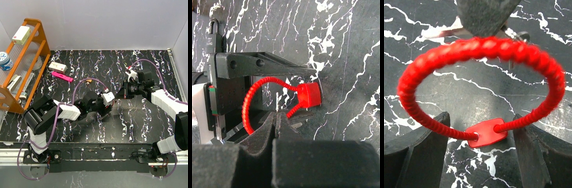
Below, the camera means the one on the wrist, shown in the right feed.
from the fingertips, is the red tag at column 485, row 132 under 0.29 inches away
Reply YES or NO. NO
